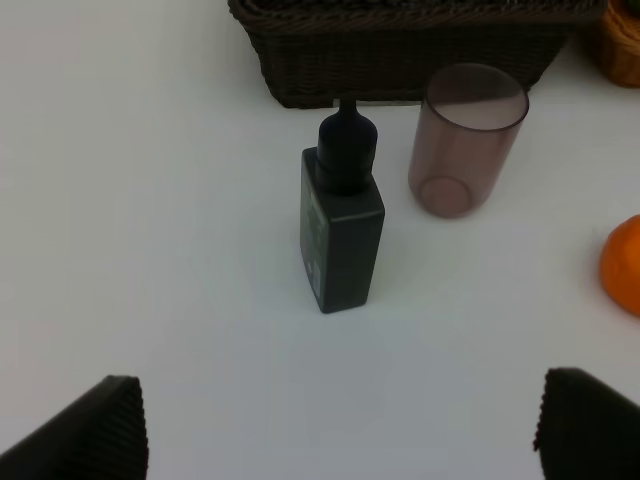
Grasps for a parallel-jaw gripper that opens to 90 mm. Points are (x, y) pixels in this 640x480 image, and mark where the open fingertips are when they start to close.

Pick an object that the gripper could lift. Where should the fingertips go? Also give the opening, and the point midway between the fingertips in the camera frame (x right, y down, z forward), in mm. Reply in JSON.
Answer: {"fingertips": [[402, 114], [530, 149]], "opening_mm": 89, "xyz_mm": [97, -77, 420]}

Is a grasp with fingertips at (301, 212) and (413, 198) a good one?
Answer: No

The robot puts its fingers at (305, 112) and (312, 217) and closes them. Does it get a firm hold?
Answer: No

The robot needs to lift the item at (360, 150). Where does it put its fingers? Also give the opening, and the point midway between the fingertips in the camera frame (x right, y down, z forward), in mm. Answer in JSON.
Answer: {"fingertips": [[299, 176], [392, 160]], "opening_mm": 55, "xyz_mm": [12, -42, 344]}

